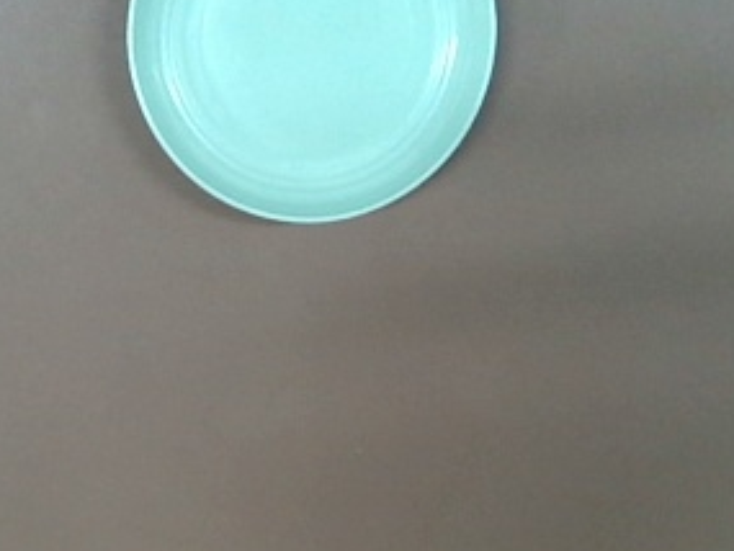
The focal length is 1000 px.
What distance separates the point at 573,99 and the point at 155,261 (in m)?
0.259

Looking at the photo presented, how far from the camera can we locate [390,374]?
0.621 m

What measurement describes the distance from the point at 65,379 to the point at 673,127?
0.389m

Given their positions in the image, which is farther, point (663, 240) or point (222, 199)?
point (663, 240)

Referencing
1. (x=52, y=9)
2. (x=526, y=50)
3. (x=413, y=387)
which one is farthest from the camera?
(x=413, y=387)

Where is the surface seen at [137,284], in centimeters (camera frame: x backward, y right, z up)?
(-58.6, -13.7, -0.5)

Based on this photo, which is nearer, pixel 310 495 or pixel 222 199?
pixel 222 199

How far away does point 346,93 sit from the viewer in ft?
1.880

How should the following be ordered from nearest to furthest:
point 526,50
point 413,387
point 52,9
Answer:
point 52,9 → point 526,50 → point 413,387

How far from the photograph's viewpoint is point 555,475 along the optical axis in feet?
2.137

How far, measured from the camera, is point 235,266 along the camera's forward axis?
59.2cm

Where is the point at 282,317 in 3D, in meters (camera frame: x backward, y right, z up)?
(-0.603, -0.052, -0.026)

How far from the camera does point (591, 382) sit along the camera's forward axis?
639 mm

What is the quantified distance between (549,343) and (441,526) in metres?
0.137

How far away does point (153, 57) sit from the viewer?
542 millimetres

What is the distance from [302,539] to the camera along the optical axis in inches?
25.14

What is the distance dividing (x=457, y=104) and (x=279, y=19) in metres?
0.109

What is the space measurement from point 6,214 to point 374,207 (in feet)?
0.703

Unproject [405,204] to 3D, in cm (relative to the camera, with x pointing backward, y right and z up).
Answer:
(-59.7, 2.1, 4.1)

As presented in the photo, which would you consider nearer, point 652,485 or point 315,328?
point 315,328

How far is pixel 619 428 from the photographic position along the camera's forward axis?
0.649 m

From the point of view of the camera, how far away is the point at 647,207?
2.028ft

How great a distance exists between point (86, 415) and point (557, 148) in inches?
12.78
